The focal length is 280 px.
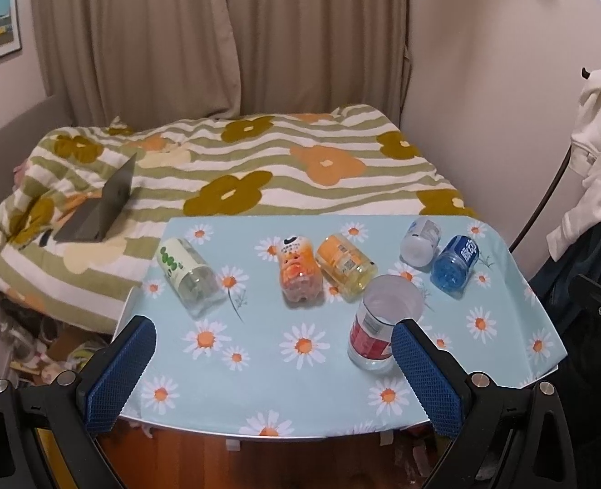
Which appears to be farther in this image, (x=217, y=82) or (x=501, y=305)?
(x=217, y=82)

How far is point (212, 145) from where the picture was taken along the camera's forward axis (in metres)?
1.17

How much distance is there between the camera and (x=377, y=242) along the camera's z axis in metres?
0.50

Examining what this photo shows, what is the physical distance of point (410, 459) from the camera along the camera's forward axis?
29.68 inches

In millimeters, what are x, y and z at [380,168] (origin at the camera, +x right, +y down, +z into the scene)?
(311, -289, 1026)

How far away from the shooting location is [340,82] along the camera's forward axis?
1.49 m

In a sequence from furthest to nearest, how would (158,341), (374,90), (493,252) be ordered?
(374,90)
(493,252)
(158,341)

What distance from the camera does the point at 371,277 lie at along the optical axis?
0.41m

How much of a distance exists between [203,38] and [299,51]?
530 mm

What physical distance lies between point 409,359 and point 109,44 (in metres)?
1.87

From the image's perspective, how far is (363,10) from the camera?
1143mm

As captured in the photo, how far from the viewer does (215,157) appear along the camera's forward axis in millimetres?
1093

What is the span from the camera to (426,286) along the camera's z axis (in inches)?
16.85

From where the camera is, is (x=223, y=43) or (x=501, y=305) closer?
(x=501, y=305)

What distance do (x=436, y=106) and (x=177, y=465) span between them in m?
1.89

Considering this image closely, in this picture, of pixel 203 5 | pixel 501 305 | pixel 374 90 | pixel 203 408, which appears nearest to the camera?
pixel 203 408

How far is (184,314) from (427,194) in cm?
71.6

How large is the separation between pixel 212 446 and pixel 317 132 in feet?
4.61

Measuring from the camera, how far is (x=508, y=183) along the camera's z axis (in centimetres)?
78.2

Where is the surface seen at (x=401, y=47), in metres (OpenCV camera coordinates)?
(0.599, -1.087, 1.212)

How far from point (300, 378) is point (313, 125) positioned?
125.3cm

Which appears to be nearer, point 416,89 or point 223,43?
point 223,43

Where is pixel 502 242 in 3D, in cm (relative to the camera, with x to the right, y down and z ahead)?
(41.7, -0.3, 46.5)
